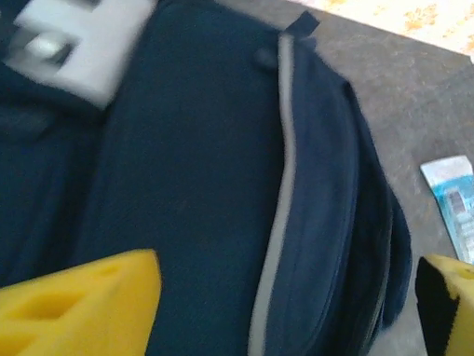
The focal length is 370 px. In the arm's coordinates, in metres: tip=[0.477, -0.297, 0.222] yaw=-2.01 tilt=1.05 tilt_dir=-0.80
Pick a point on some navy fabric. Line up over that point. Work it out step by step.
Navy fabric: pixel (193, 197)
Going straight down, the gripper lands at: (169, 306)
Gap right in the picture ≈ 0.005 m
Gap up in the picture ≈ 0.058 m
Picture right, in the arm's axes = (cos(yaw), sin(yaw)) = (cos(-2.01), sin(-2.01)) = (-0.425, -0.905)
Picture up, in the arm's axes = (-sin(yaw), cos(yaw)) = (0.905, -0.425)
Move = gap right * picture right + gap up * picture up = 0.005 * (-0.425, -0.905) + 0.058 * (0.905, -0.425) = (0.050, -0.029) m
New position = tip + move = (0.477, -0.297) + (0.050, -0.029) = (0.527, -0.326) m
Length of the move = sqrt(0.050^2 + (-0.029)^2) = 0.058 m
Lined up already (within 0.02 m)? 0.058 >= 0.02, so no
